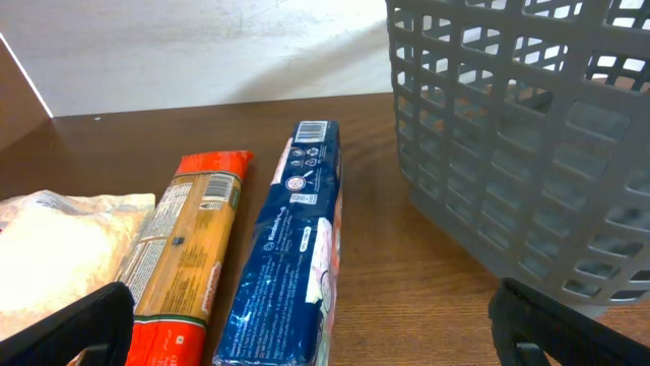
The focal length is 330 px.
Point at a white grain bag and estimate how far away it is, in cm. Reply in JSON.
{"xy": [51, 255], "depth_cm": 27.9}
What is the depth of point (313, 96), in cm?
61.3
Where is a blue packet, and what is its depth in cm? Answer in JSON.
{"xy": [289, 244], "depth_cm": 23.2}
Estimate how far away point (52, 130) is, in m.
0.598
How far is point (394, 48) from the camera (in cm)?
25.0
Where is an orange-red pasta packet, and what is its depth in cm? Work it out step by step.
Position in the image: (184, 244)
Edges: (136, 245), (222, 267)
Apparent span = √((222 − 136)² + (267 − 245)²) = 89 px
Actual span ≈ 8.5 cm
Distance = focal length × actual span ÷ apparent span = 330 × 8.5 ÷ 89 = 31.5 cm
